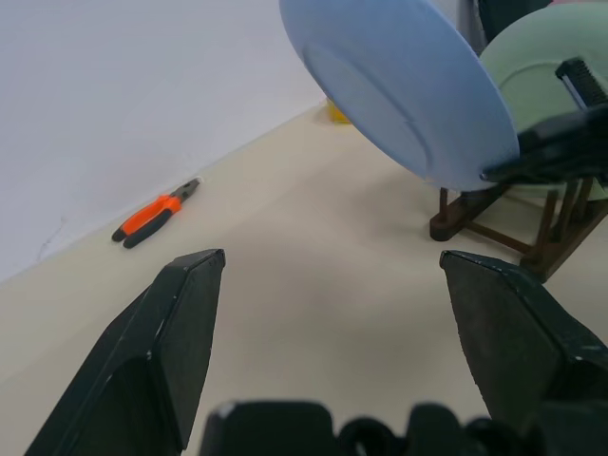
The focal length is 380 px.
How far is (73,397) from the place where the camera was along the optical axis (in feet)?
0.182

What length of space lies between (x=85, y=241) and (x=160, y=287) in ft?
1.707

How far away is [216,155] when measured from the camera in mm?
614

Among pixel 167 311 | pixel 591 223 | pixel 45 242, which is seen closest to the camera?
pixel 167 311

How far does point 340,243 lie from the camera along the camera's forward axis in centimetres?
39.9

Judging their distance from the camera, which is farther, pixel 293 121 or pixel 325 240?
pixel 293 121

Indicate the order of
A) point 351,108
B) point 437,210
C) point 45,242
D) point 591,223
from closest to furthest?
point 351,108 → point 591,223 → point 437,210 → point 45,242

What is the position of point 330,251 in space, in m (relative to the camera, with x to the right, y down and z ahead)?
(0.028, 0.023, 0.393)

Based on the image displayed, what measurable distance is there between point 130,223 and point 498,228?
44.4cm

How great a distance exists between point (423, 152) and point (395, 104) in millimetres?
47

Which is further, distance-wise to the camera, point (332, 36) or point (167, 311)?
point (332, 36)

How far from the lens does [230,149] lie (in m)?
0.628

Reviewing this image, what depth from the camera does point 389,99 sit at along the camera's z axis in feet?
0.716

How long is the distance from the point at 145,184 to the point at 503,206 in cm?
47.2

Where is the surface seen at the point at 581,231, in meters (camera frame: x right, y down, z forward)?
(0.244, 0.001, 0.326)

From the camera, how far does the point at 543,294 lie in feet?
0.228

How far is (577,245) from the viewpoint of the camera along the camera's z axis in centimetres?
33.3

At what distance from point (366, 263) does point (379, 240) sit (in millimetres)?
34

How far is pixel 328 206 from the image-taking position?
0.453 meters

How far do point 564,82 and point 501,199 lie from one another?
0.190 metres

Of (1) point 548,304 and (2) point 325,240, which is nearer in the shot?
(1) point 548,304

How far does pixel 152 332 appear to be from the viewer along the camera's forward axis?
6.2 centimetres

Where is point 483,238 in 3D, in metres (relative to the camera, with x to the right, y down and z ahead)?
(0.174, 0.009, 0.363)
